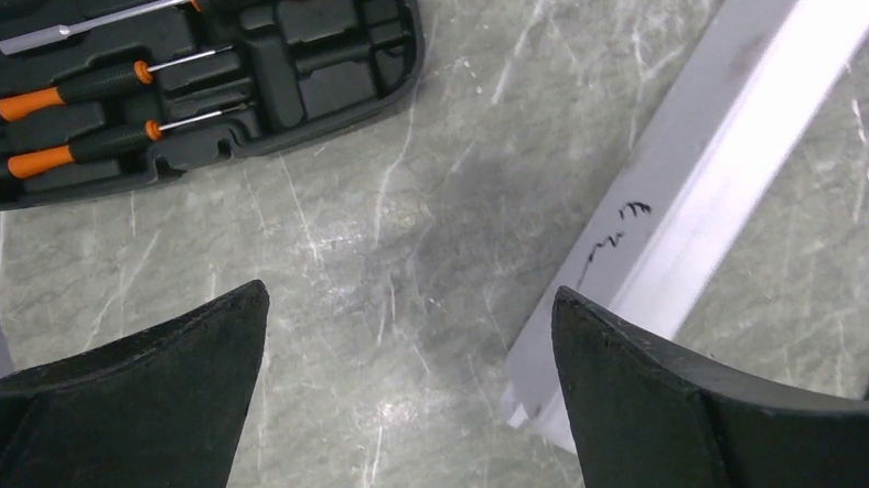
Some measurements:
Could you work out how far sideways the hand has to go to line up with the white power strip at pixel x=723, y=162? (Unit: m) 0.122 m right.
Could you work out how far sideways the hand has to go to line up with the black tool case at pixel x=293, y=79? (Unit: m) 0.066 m left.
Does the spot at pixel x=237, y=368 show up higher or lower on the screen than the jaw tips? Lower.
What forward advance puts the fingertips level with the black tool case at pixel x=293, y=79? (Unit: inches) 5.4 in.
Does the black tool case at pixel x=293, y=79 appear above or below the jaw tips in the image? Above.
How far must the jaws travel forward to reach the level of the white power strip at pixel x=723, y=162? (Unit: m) 0.061 m.
